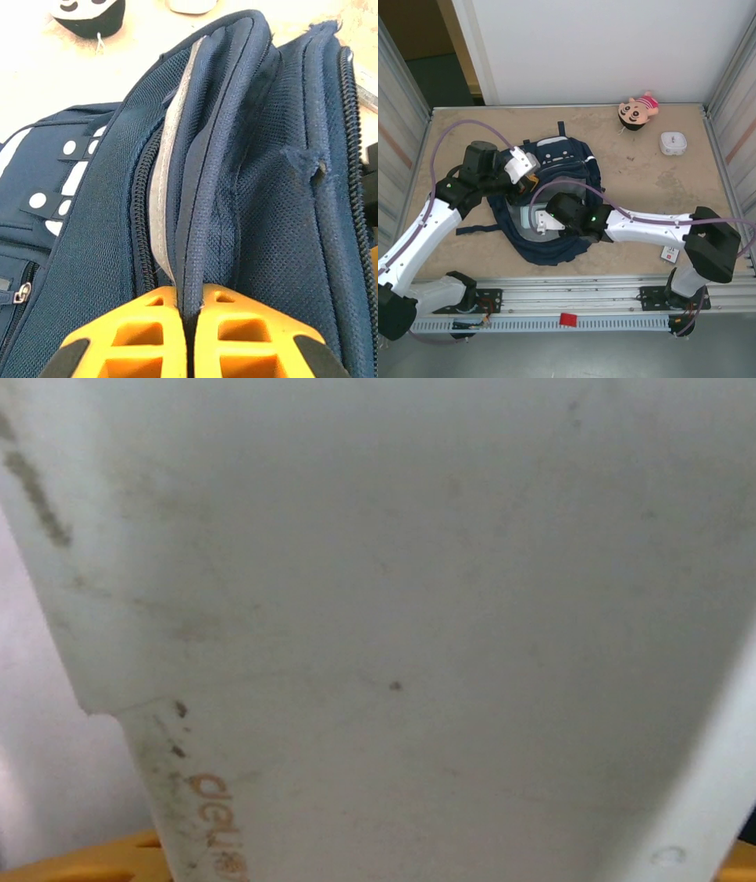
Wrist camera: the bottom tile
In the camera picture, the vertical way to aim at the pencil case at column 436, row 590 is up.
